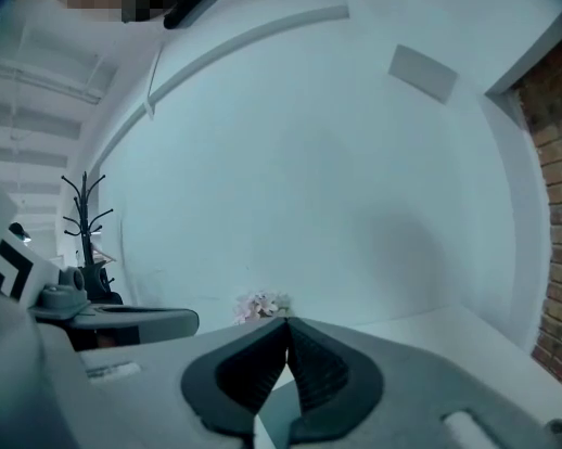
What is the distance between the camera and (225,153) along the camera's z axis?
2.139 feet

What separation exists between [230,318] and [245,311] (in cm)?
28.5

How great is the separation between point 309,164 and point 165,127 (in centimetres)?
92.0

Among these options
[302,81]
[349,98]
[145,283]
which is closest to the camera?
[349,98]

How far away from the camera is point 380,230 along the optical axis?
468mm

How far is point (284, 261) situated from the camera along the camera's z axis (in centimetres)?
56.3

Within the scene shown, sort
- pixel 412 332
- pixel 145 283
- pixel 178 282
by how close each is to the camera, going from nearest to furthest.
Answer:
pixel 412 332
pixel 178 282
pixel 145 283

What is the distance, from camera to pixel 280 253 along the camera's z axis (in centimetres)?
56.9

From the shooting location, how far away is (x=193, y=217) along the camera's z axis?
700mm

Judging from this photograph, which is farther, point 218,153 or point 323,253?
point 218,153

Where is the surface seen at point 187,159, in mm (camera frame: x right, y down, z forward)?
(-461, -320, 725)

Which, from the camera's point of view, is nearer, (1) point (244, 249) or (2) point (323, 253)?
(2) point (323, 253)

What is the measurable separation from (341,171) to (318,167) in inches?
3.06

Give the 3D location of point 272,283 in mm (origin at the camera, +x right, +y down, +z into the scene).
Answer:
(-31, 216, 575)

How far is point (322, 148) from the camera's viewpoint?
0.531 metres

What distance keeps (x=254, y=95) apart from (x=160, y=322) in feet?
2.709

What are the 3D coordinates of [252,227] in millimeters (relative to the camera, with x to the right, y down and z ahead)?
(-107, 10, 606)

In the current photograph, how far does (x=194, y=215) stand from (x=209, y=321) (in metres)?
0.504

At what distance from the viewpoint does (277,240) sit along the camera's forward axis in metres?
0.574

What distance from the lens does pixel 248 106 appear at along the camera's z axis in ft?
2.051

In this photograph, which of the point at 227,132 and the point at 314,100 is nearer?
the point at 314,100

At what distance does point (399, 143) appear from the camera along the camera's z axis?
45.0cm

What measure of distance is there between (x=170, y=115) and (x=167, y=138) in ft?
0.538
